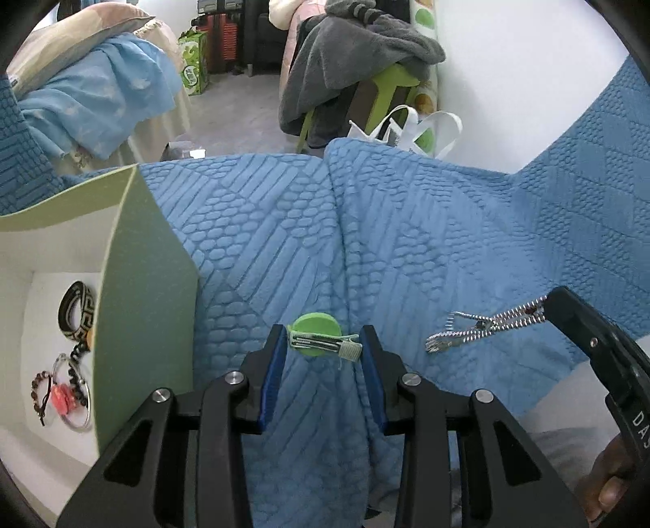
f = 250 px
**Question:** What is the distance between the camera and the point at (488, 309) in inches?
**Answer:** 8.5 inches

**Question:** For this image, determine the depth of the point at (173, 362). Use inches.
**Answer:** 4.3 inches

**Question:** which is nearer, the point at (443, 358) or the point at (315, 378)
**Answer:** the point at (315, 378)

**Question:** The point at (334, 463) closer than the point at (220, 286)? Return a boolean.
**Answer:** true

**Question:** Where along the depth axis is the point at (202, 302), counting from the camera in inches?
**Answer:** 6.5 inches

